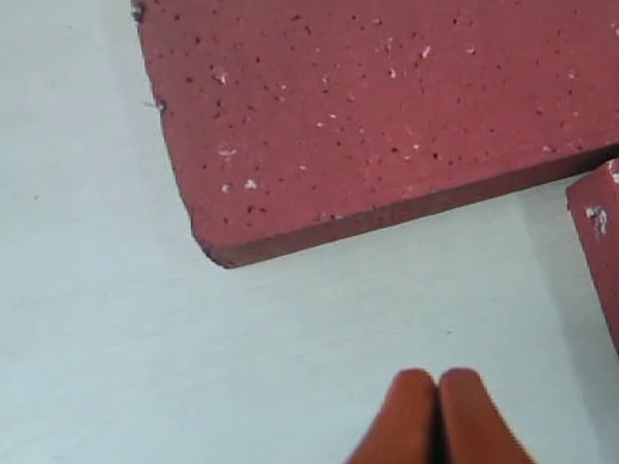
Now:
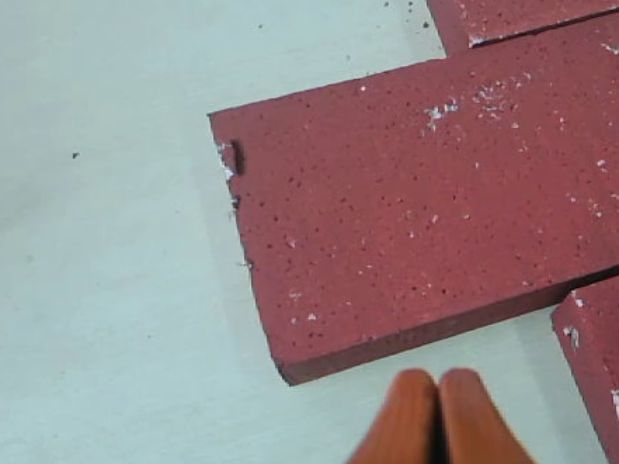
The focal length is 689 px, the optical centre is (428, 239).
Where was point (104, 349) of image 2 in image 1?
out of view
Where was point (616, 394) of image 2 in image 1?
out of view
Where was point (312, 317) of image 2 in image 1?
[251, 184]
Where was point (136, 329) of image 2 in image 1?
[17, 186]
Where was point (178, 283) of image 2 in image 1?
[73, 126]
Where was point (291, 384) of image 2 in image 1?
[225, 267]
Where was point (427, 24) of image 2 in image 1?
out of view
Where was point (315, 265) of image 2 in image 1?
[255, 110]
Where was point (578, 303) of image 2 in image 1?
[616, 178]
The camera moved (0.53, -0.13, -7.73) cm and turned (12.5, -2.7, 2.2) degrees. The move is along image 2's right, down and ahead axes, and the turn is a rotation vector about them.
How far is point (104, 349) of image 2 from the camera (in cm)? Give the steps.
Same point in image 1: out of view, so can't triangulate
Depth ≈ 31.7 cm
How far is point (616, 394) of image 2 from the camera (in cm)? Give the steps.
Same point in image 1: out of view, so can't triangulate
Depth ≈ 27.7 cm
